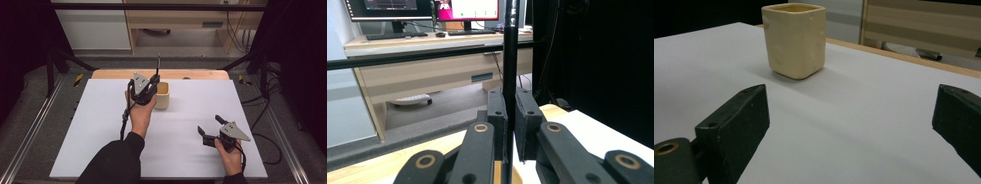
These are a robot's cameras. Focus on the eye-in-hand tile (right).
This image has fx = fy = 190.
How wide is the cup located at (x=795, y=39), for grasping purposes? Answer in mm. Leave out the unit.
96

